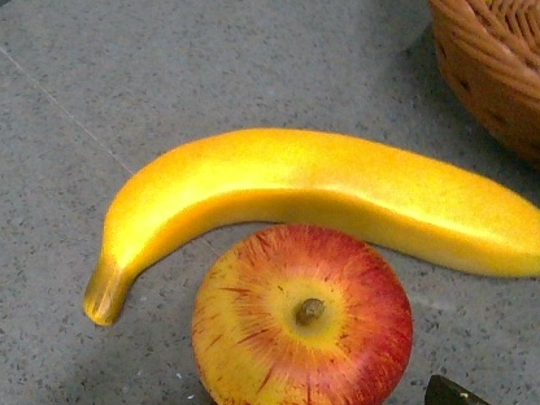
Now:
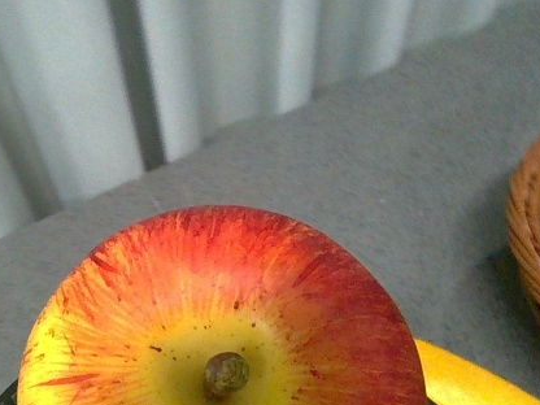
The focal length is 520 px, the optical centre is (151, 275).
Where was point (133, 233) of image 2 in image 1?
moved
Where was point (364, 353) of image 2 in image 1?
moved
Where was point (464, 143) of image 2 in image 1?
out of view
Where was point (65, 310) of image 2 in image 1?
moved
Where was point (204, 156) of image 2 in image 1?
out of view
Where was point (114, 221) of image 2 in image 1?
out of view
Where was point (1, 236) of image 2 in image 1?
out of view
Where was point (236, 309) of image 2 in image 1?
moved
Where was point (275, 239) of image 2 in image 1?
moved
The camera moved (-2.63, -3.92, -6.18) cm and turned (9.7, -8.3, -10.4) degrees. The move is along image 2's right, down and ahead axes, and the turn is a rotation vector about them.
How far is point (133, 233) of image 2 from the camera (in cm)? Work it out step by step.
Match in image 1: it moved, so can't triangulate
Depth by eye ≈ 8.6 cm
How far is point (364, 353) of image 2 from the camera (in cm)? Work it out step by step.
Match in image 1: it moved, so can't triangulate
Depth by eye ≈ 7.4 cm
